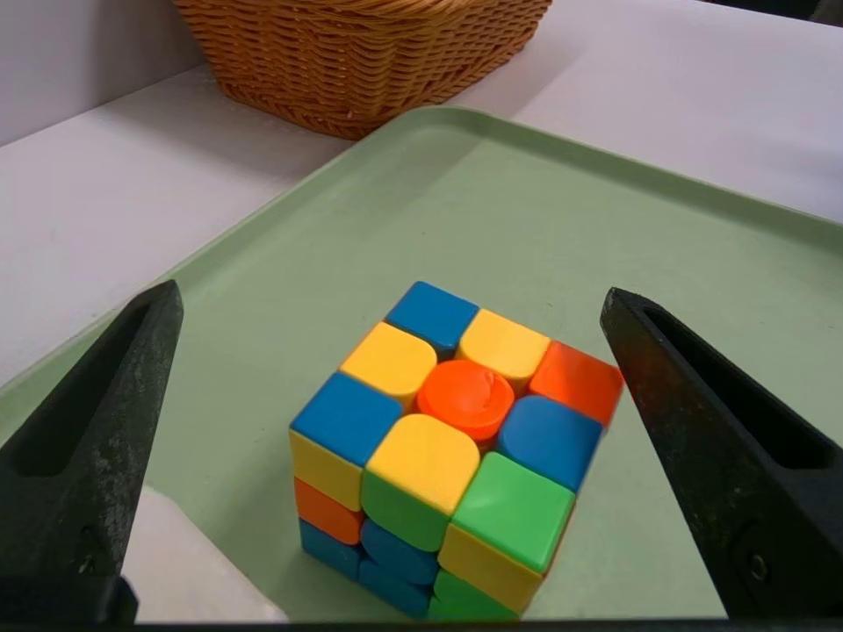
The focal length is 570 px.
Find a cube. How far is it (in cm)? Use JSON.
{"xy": [445, 435], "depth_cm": 11.3}
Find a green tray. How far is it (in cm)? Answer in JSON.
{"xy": [465, 203], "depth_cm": 27.2}
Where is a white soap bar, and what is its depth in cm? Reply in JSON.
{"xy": [188, 582], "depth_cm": 11.8}
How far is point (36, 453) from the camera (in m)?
0.077
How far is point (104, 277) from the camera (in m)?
0.233
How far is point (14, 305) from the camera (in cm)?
22.0
